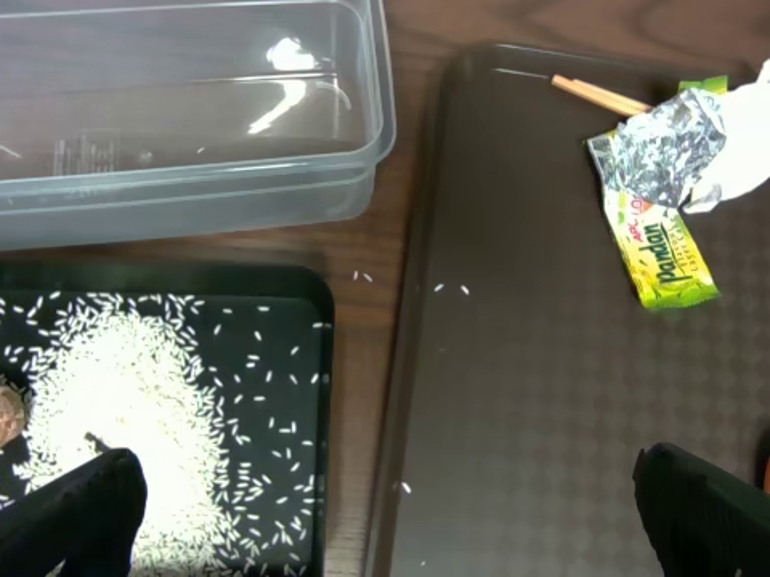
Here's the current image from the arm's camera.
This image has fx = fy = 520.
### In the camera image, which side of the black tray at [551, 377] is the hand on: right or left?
left

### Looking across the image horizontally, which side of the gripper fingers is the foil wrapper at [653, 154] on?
right

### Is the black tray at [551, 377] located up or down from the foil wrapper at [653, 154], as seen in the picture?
down

